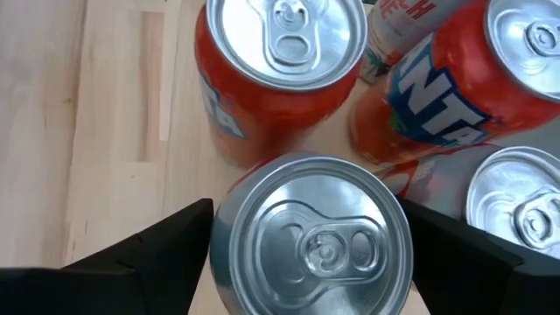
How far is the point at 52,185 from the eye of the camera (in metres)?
0.31

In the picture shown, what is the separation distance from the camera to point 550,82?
10.7 centimetres

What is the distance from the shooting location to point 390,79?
0.16m

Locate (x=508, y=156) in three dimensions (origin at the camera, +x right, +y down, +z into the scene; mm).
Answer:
(83, -1, 101)

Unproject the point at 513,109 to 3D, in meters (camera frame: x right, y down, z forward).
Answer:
(0.094, -0.020, 0.112)

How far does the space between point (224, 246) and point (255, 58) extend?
0.06 meters

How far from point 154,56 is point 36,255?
259 mm

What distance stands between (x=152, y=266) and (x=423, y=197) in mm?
97

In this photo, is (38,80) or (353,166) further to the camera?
(38,80)

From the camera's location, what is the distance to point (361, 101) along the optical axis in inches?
7.96

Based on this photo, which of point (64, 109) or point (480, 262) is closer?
point (480, 262)

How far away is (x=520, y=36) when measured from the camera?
10.8 centimetres

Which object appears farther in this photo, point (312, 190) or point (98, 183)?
point (98, 183)

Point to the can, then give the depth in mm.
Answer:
(311, 236), 80 mm

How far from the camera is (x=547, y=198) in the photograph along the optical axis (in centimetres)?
9.7

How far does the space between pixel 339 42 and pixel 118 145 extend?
313 millimetres

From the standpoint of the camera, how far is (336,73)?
0.306 ft

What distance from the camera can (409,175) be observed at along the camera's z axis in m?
0.12
